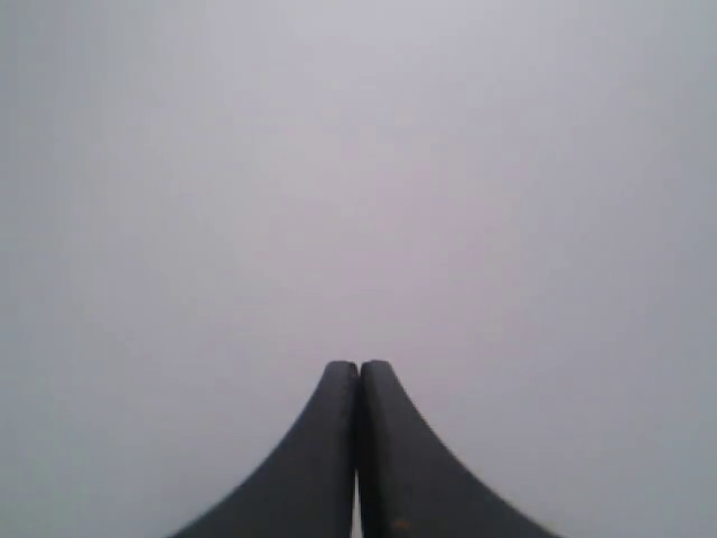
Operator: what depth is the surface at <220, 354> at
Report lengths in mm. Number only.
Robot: 457
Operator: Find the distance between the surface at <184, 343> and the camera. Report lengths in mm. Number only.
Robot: 459
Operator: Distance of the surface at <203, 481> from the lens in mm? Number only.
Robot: 448
